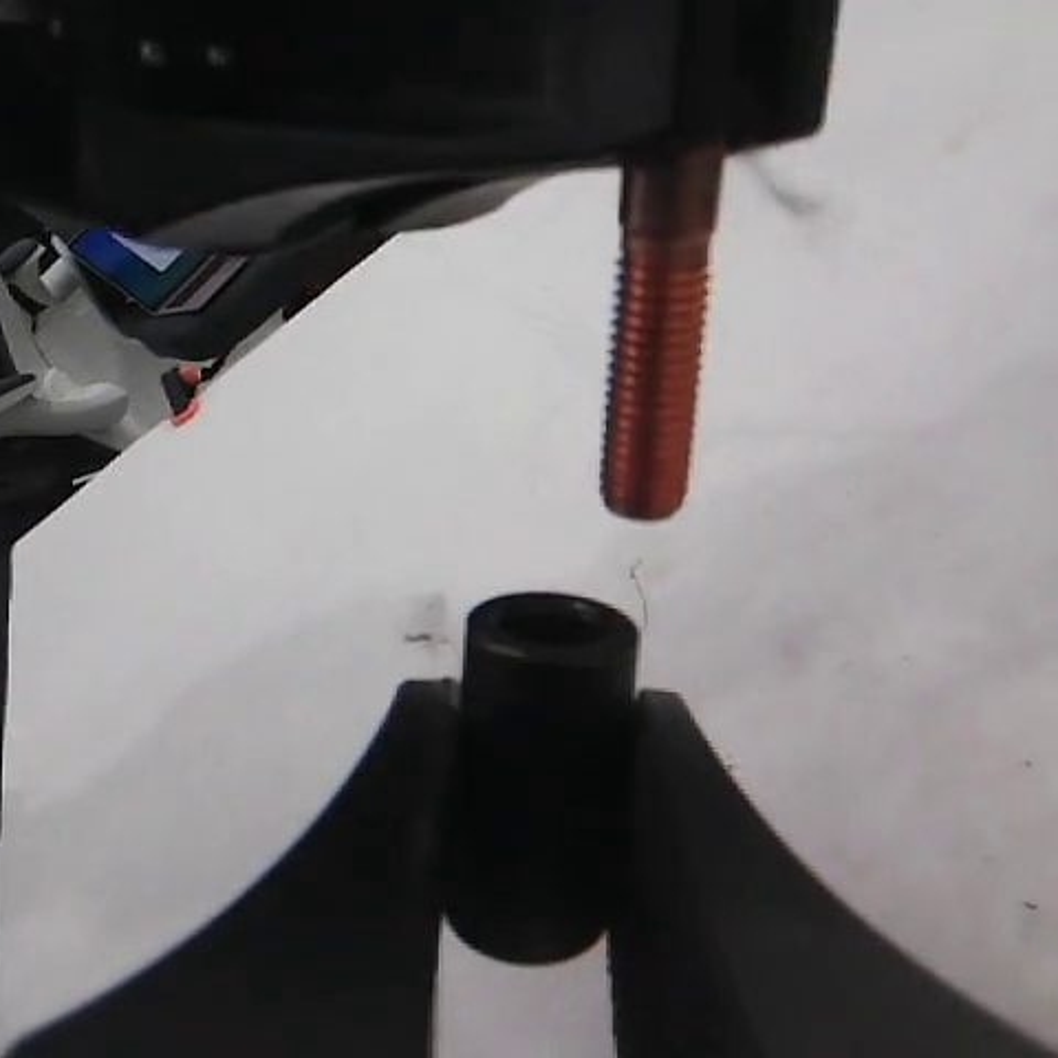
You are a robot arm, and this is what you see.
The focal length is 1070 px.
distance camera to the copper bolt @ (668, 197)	10 cm
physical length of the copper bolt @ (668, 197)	4 cm
